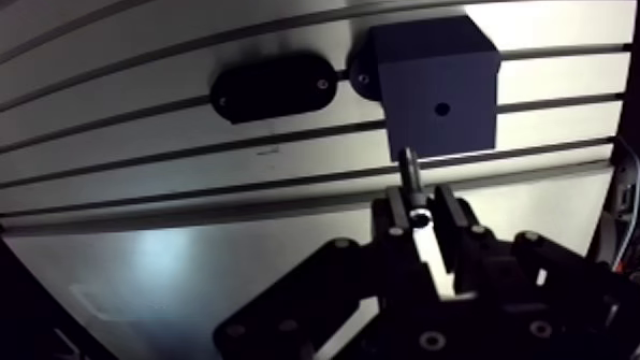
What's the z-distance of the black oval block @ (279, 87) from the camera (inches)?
12.2 inches.
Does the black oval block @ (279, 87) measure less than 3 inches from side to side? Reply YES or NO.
YES.
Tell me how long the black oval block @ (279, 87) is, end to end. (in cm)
10.2 centimetres.
